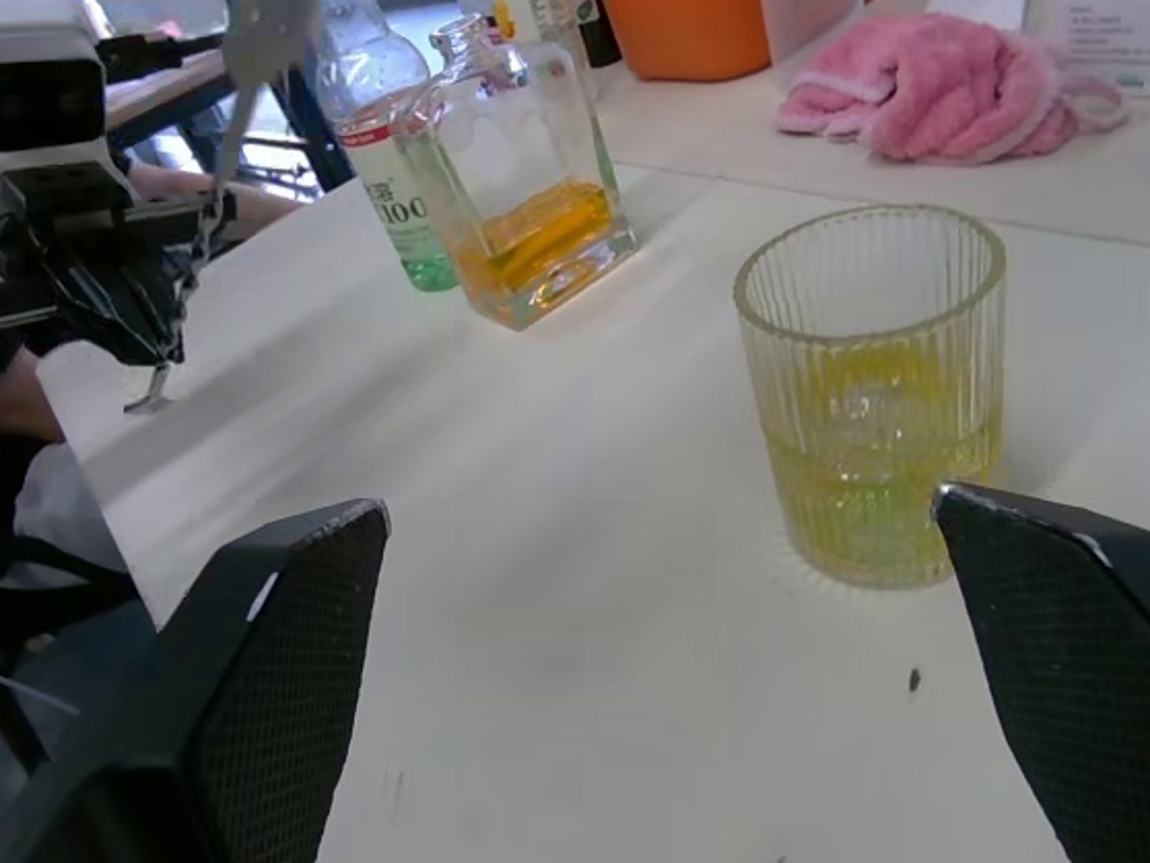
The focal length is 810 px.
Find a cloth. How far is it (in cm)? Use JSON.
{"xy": [944, 89], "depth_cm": 40.8}
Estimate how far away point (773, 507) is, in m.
0.28
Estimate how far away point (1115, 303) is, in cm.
30.5
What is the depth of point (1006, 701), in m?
0.09
